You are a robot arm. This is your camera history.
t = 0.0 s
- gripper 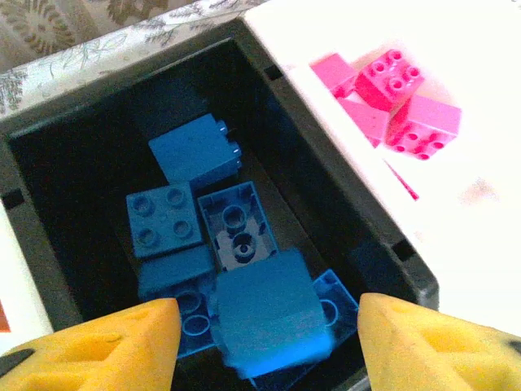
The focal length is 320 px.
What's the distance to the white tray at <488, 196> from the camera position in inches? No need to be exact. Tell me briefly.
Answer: 8 inches or so.
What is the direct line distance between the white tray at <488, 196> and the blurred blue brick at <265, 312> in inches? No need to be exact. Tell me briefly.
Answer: Around 7 inches, point to point.
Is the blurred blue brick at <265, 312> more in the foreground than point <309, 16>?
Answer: Yes
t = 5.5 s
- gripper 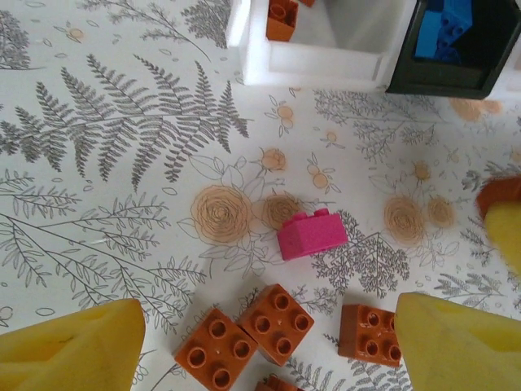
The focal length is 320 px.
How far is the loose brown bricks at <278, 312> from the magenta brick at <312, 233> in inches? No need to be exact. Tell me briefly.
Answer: Just about 2 inches.
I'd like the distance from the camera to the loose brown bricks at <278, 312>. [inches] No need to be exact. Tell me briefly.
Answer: That's 7 inches.
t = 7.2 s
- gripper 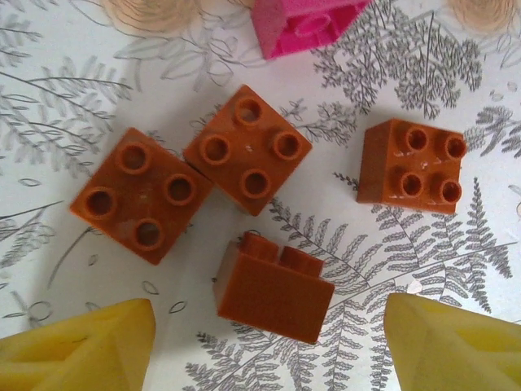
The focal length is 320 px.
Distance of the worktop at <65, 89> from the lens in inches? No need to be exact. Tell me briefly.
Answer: Looks like 4 inches.
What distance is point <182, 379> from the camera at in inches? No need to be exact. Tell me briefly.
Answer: Close to 5 inches.
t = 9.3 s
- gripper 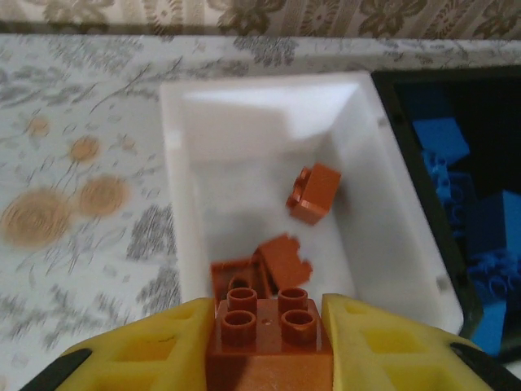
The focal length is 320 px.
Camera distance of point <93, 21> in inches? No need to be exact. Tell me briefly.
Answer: 10 inches.
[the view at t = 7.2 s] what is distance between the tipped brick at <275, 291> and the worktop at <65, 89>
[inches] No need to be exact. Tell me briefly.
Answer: It's about 4 inches.
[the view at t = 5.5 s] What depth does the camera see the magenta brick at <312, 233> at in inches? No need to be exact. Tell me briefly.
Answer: It's 7 inches away.
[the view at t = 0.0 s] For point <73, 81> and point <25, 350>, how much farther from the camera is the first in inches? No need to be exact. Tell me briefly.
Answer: Around 6 inches, I think.
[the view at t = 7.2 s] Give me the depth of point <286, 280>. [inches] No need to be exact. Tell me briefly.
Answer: The camera is 4 inches from point <286, 280>.
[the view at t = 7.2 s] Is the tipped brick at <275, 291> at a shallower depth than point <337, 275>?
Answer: Yes
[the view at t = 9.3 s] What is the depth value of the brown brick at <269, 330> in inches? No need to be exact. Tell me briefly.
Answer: It's 3 inches away.
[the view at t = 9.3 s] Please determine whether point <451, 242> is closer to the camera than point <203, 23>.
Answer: Yes
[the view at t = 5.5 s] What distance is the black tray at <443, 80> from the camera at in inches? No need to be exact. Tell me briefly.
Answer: Roughly 11 inches.
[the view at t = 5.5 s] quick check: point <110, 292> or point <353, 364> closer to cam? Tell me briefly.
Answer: That would be point <110, 292>.
